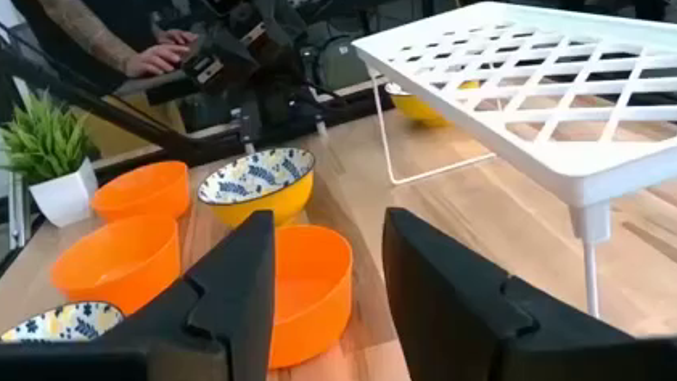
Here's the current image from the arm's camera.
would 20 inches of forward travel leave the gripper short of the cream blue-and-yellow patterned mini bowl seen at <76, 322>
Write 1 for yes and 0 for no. 0
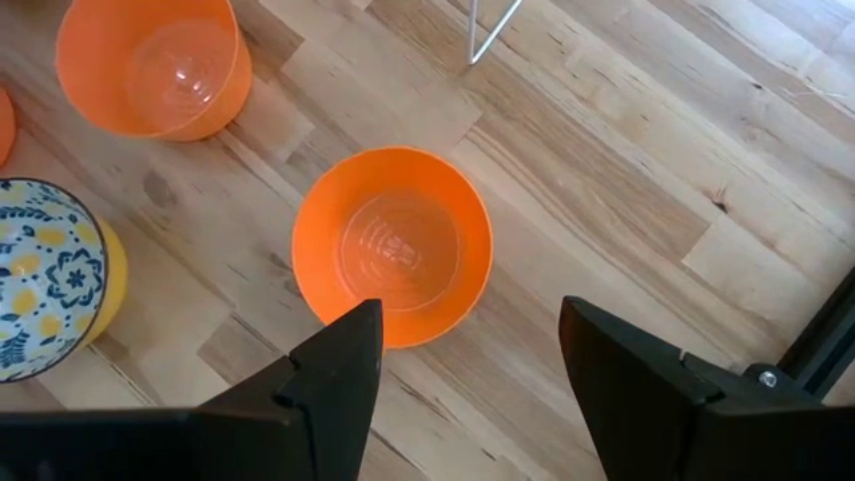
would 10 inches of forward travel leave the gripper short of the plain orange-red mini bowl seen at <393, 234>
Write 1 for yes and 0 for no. 0
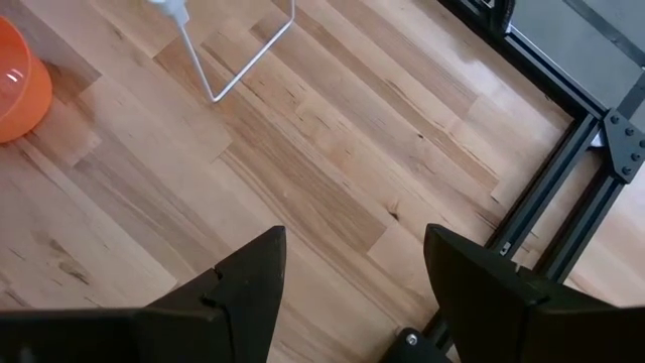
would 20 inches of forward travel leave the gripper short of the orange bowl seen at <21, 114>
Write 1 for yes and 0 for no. 0
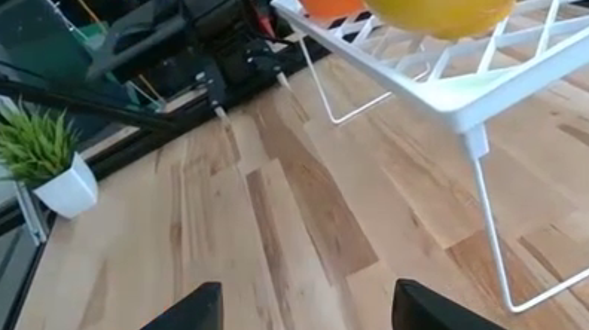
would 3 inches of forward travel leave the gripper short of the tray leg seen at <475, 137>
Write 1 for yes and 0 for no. 1
